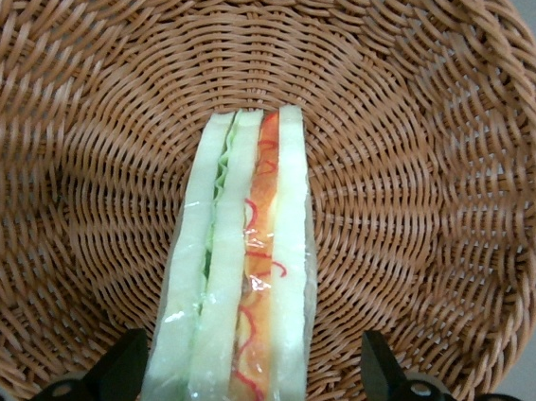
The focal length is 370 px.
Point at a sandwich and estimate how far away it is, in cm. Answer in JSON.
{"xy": [236, 298], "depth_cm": 12.3}
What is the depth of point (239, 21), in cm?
19.1
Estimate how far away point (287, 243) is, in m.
0.133
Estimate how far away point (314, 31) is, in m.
0.191
